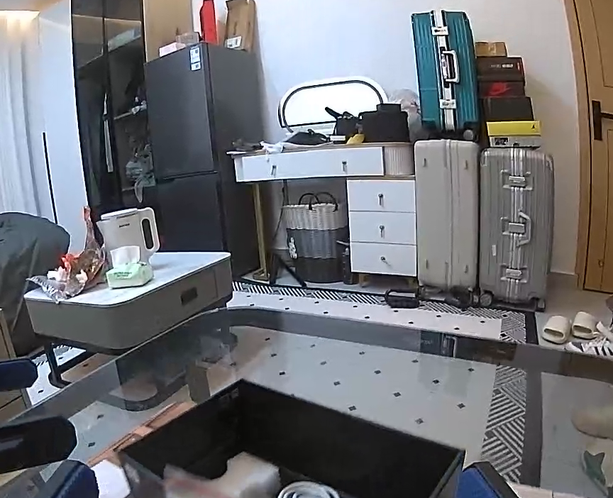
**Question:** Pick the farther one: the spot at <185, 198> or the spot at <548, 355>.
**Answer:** The spot at <185, 198>.

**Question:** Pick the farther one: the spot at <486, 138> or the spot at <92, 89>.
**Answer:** The spot at <92, 89>.

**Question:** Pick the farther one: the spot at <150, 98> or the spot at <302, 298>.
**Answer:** The spot at <150, 98>.

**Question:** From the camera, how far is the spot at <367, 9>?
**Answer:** Roughly 2.34m.

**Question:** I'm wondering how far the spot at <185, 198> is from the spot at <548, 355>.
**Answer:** Roughly 2.36m.

